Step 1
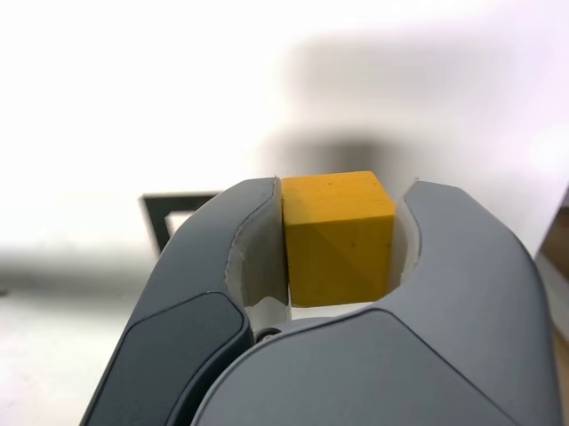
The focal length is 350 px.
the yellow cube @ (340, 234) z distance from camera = 10.9 centimetres
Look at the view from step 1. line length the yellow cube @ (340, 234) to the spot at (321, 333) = 5.1 centimetres
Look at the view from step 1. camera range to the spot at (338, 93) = 22.6 centimetres
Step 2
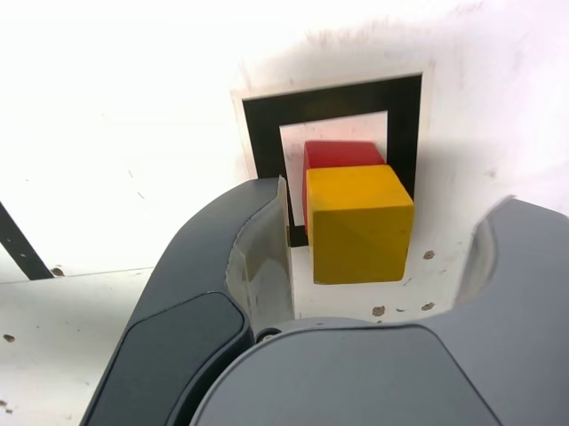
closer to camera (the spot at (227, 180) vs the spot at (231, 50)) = the spot at (231, 50)
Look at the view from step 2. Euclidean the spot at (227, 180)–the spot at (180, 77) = 6.5 centimetres
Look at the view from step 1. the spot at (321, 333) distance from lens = 6.1 centimetres
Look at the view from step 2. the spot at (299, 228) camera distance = 23.7 centimetres
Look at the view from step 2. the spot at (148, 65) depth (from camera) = 18.0 centimetres
